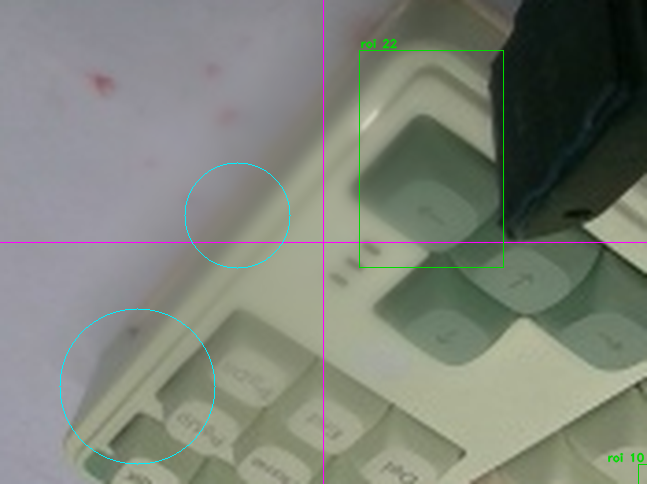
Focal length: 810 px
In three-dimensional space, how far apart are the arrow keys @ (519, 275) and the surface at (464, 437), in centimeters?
It's about 5.1 centimetres.
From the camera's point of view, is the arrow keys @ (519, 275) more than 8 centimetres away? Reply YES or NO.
YES.
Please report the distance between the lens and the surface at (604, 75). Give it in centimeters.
Around 6.9 centimetres.
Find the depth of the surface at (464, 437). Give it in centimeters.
Maybe 16.9 centimetres.
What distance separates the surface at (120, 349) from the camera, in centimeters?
Around 20.3 centimetres.
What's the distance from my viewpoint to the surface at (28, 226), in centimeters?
The camera is 20.0 centimetres from the surface at (28, 226).
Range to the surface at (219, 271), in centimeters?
That's 15.6 centimetres.
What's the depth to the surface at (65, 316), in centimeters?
It's about 22.0 centimetres away.
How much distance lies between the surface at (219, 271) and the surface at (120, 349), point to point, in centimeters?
Looks like 6.1 centimetres.
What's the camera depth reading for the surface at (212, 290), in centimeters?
About 15.8 centimetres from the camera.
